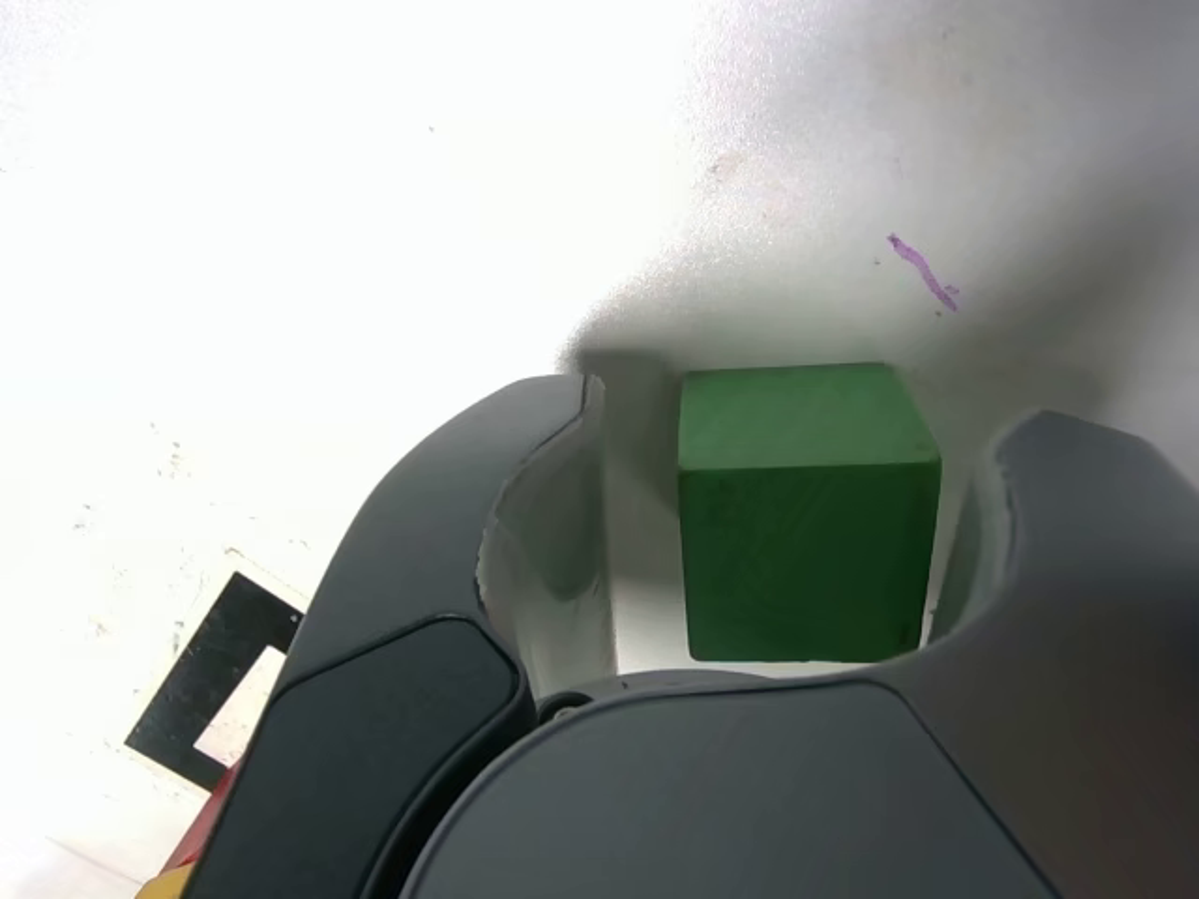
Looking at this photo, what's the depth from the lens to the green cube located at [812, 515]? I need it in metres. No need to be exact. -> 0.12 metres
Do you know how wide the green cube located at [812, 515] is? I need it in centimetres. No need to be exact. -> 4 centimetres
